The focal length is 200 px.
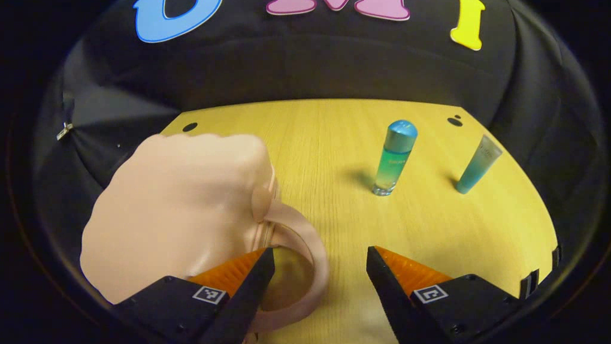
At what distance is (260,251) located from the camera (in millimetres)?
141

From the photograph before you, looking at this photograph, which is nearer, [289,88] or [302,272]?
[302,272]

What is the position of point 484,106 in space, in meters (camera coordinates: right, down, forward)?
(0.716, -0.295, 0.481)

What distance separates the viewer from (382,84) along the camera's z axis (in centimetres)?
49.9

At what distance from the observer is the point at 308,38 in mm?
383

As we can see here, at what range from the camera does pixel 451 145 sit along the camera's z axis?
38.2 cm

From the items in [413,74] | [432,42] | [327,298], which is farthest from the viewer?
[413,74]

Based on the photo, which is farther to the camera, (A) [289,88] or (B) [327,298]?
(A) [289,88]

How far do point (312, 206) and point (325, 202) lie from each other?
0.02 meters

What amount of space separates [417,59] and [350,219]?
52.0cm

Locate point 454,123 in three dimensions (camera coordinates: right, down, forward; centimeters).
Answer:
(45.8, -17.0, 45.2)

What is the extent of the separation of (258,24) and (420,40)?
43.9 cm

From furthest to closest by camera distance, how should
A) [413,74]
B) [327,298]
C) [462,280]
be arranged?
[413,74]
[327,298]
[462,280]

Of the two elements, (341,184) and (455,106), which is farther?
(455,106)

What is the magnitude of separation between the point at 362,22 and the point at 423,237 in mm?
547

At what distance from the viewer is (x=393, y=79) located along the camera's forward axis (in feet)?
1.56

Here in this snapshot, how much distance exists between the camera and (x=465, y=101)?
49.1 cm

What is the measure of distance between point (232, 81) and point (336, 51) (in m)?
0.32

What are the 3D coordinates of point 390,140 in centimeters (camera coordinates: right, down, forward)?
(10.4, -4.4, 22.0)

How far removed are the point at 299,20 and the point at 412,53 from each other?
32.5 cm

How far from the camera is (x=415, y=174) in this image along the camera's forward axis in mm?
328

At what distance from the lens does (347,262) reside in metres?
0.23

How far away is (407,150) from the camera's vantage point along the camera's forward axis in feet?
0.72
